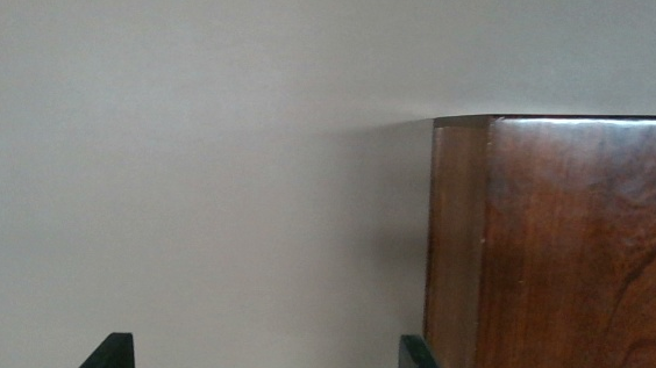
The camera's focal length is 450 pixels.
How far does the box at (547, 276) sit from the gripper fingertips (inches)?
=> 13.5 inches.
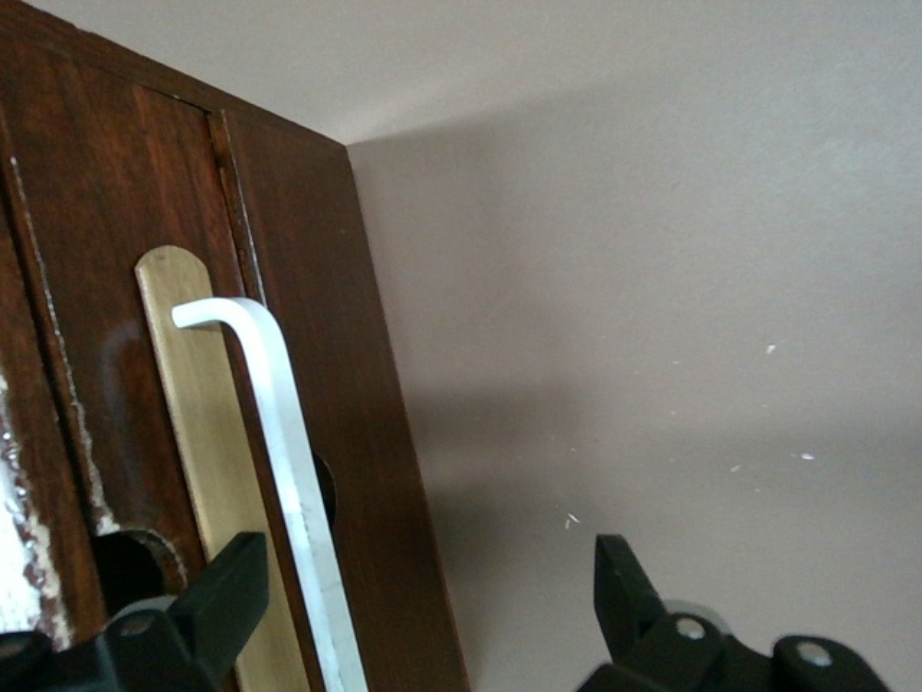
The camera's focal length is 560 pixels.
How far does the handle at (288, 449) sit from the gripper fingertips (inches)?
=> 2.2 inches.
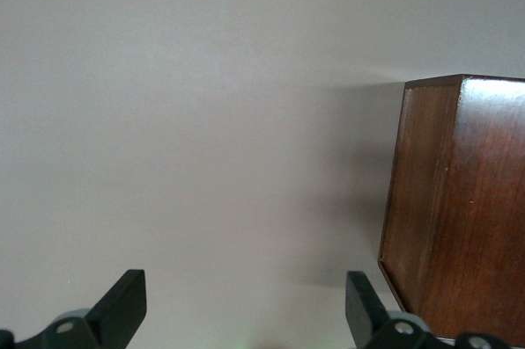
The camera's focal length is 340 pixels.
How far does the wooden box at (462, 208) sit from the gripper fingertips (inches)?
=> 14.1 inches.
